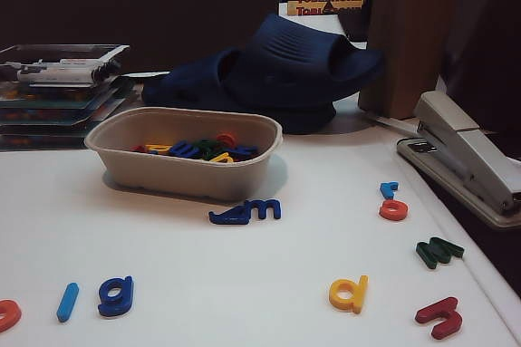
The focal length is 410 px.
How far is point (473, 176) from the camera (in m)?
0.360
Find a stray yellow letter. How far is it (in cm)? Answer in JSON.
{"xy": [349, 293], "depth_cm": 28.5}
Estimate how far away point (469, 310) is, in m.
0.270
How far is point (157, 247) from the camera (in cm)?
33.7
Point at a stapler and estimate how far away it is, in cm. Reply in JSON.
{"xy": [472, 159], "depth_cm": 35.3}
